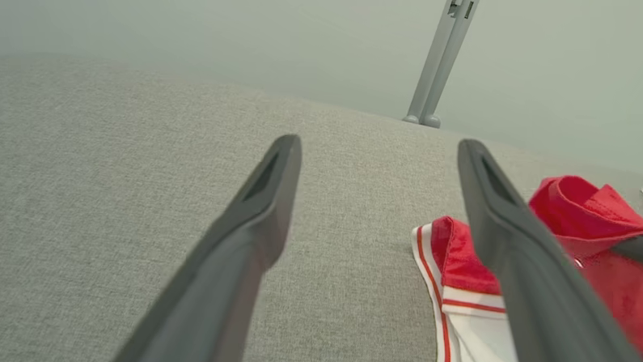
Judge whether the point at column 165, row 214 lies more than 100 millimetres away from the camera. Return JSON.
=> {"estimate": true}
Out of the point at column 354, row 352 and the point at column 315, row 94, which one is the farther away? Return JSON.
=> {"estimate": "point at column 315, row 94"}
Tell me the distance from the viewpoint to the point at column 457, row 104. Answer in mm. Roughly is fine. Return JSON.
=> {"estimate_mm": 807}
I want to know how far the point at column 60, row 95 is from the camera. Answer in mm. Roughly is fine. Return JSON.
=> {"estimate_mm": 374}
What's the camera's distance to the point at column 117, row 104 (mm)? Roughly is fine. Return JSON.
=> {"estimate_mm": 379}
What depth would a depth sensor at the camera report for the point at column 489, row 130 (mm)? Roughly is fine. Return JSON.
=> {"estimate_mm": 842}
